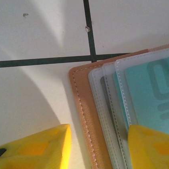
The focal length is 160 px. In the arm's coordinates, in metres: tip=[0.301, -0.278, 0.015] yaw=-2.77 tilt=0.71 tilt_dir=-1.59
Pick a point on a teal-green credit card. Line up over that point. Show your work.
Teal-green credit card: pixel (162, 93)
Going straight down, the gripper lands at: (96, 130)
Error right in the picture ≈ 0.047 m
Error up in the picture ≈ 0.024 m
Picture right, in the arm's axes = (cos(yaw), sin(yaw)) = (cos(-2.77), sin(-2.77)) = (-0.932, -0.363)
Picture up, in the arm's axes = (-sin(yaw), cos(yaw)) = (0.363, -0.932)
Move = error right · picture right + error up · picture up = 0.047 · (-0.932, -0.363) + 0.024 · (0.363, -0.932) = (-0.035, -0.039) m
Goal = tip + move = (0.301, -0.278) + (-0.035, -0.039) = (0.266, -0.317) m
Distance to move = √((-0.035)² + (-0.039)²) = 0.052 m
Lined up before the move (within 0.02 m)? 0.052 ≥ 0.02, so no
